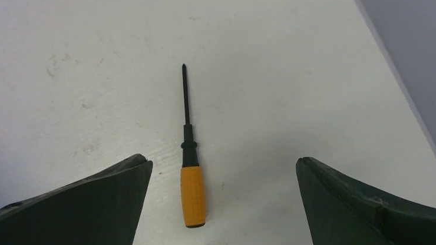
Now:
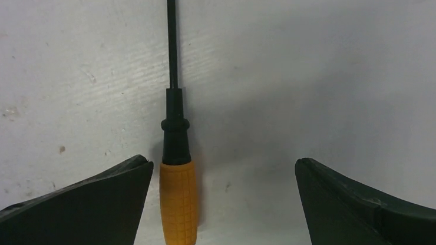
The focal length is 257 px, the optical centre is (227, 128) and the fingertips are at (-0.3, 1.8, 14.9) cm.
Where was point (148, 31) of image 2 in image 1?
[175, 98]
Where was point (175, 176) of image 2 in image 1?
[189, 173]
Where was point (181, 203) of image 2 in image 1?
[195, 190]
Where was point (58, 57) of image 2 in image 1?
[121, 115]
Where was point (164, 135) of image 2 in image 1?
[183, 151]
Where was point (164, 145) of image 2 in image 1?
[183, 157]
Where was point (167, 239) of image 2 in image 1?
[185, 218]
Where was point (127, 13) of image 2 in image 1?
[162, 90]
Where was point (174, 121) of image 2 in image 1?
[188, 141]
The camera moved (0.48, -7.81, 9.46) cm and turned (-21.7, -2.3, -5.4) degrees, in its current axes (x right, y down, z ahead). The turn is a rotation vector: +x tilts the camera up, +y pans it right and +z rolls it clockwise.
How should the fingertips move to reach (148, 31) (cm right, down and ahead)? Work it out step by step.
In image 1: (175, 98)
Lens distortion: small
Corrected for the turn = (175, 98) rotated by (21.7, 2.3, 5.4) degrees = (188, -15)
Shift in y = -15 - 31 = -46 px
Pixels from centre = -15 - 128 = -143 px
Depth = (focal length * move down - pixels from centre * move ahead) / shift = (257 * (-7.81) - (-143) * 9.46) / (-46) = (-2007.17 - (-1352.78)) / (-46) = -654.39 / (-46) = 14.2 cm
Right of the camera = (x - centre x) * depth / focal length = (148 - 227) * 14.2 / 257 = -4.4 cm
Down from the camera = (y - centre y) * depth / focal length = (31 - 128) * 14.2 / 257 = -5.4 cm
Offset = (right, down, depth) - fingertips = (-4.4, -5.4, 14.2) - (-0.3, 1.8, 14.9) = (-4.1, -7.2, -0.7) cm
If I closed now, would that point be between the fingertips? no
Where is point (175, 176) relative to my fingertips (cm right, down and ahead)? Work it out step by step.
In image 1: (189, 173)
Lens distortion: small
Corrected for the turn = (189, 173) rotated by (21.7, 2.3, 5.4) degrees = (200, 71)
Shift in y = 71 - 176 = -105 px
Pixels from centre = 71 - 128 = -57 px
Depth = (focal length * move down - pixels from centre * move ahead) / shift = (257 * (-7.81) - (-57) * 9.46) / (-105) = (-2007.17 - (-539.22)) / (-105) = -1467.95 / (-105) = 14.0 cm
Right of the camera = (x - centre x) * depth / focal length = (175 - 227) * 14.0 / 257 = -2.8 cm
Down from the camera = (y - centre y) * depth / focal length = (176 - 128) * 14.0 / 257 = 2.6 cm
Offset = (right, down, depth) - fingertips = (-2.8, 2.6, 14.0) - (-0.3, 1.8, 14.9) = (-2.5, 0.8, -0.9) cm
If I closed now, would that point be between the fingertips? maybe
